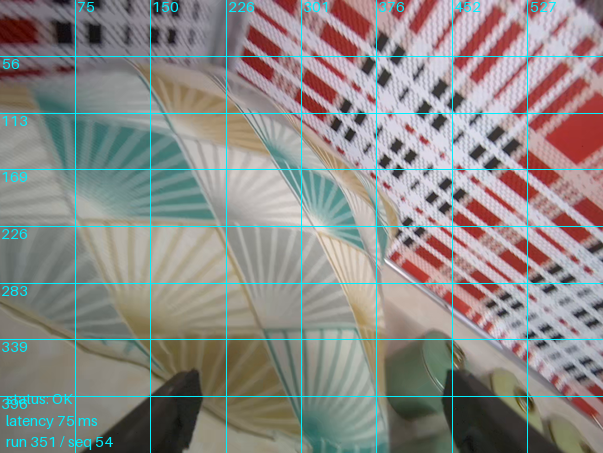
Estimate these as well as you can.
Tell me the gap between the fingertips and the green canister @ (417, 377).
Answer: 10.5 inches
